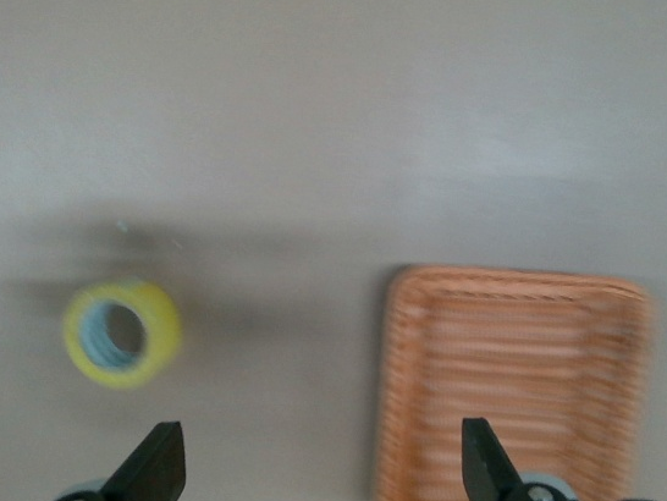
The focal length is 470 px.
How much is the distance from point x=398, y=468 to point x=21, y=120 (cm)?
54.6 cm.
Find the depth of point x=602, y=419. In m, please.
0.464 m.
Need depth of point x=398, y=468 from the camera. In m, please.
0.479 m.
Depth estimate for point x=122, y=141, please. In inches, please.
20.3 in.
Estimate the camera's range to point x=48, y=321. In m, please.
0.550 m.
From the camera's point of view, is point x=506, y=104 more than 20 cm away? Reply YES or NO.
YES.
